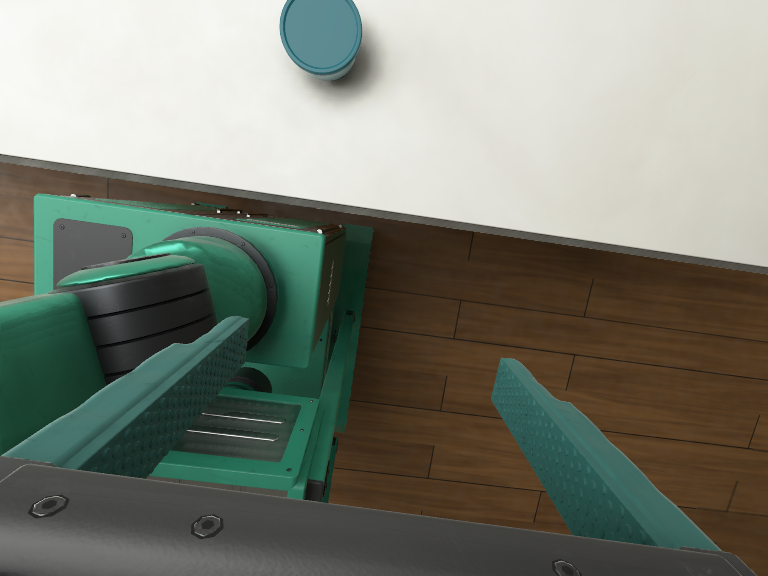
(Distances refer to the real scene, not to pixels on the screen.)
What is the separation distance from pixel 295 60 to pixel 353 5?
0.10 meters

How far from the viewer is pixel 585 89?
0.58 meters

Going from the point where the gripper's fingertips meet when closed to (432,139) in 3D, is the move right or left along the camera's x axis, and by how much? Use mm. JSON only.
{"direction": "right", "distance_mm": 78}

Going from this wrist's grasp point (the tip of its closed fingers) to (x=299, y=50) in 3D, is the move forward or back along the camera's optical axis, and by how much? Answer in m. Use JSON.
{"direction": "forward", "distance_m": 0.303}

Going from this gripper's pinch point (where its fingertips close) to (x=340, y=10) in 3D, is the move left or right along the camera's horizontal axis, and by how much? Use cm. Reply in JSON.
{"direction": "left", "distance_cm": 4.9}

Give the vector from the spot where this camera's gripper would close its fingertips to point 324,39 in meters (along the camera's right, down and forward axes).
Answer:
(-0.070, -0.353, 0.301)

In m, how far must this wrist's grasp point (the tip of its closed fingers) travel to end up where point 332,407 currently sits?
0.39

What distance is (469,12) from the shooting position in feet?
1.84

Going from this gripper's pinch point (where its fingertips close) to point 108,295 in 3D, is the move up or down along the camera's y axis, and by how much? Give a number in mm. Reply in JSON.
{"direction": "up", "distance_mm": 31}

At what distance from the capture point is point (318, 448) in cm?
46.6

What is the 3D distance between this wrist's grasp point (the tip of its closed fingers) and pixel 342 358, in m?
0.57

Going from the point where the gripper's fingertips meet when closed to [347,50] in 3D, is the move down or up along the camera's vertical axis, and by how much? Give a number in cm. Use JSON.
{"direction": "up", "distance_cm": 34.1}

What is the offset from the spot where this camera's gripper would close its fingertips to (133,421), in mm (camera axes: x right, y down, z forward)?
(-60, -2, -101)

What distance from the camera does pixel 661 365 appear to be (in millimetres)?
1448

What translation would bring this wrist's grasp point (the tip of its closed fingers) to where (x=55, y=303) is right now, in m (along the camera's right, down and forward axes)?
(-0.237, -0.026, 0.088)

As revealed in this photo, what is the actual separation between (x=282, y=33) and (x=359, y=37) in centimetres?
9.7

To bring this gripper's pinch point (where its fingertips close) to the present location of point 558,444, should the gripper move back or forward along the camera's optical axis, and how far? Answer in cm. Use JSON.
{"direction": "back", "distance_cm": 6.6}

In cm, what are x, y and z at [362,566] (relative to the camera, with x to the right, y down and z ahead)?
(-0.3, 4.2, 6.0)

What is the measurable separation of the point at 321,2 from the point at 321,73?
0.08 m

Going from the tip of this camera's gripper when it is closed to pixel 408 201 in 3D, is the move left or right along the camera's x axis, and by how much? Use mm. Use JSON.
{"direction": "right", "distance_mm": 43}
